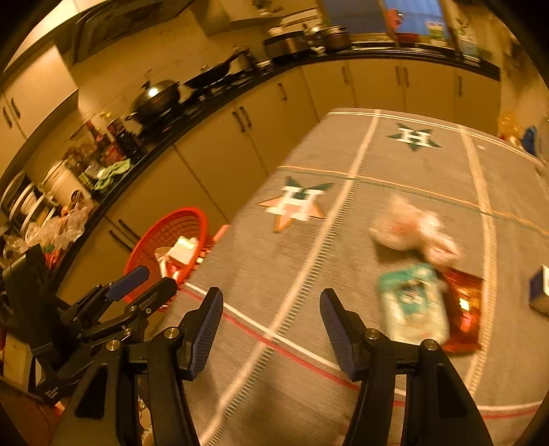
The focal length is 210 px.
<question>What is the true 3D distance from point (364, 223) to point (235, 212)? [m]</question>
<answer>0.948 metres</answer>
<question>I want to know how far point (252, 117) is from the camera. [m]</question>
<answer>1.008 metres</answer>
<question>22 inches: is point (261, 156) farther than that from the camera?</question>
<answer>Yes</answer>
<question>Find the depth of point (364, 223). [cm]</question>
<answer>22.9 centimetres</answer>
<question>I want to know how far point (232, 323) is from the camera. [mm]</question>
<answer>207 millimetres</answer>
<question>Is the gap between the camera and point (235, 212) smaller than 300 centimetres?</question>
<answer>Yes</answer>
